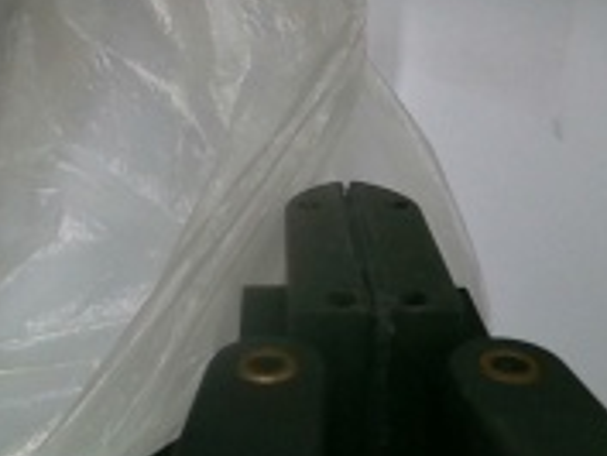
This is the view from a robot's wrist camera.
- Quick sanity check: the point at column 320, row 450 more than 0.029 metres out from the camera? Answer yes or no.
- yes
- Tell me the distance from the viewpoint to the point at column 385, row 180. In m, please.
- Depth: 0.144 metres.
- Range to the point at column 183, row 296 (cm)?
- 11.2 centimetres or so.
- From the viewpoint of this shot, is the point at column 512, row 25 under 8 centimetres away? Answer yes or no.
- no
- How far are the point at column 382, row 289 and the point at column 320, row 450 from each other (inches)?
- Straight line: 1.0 inches.
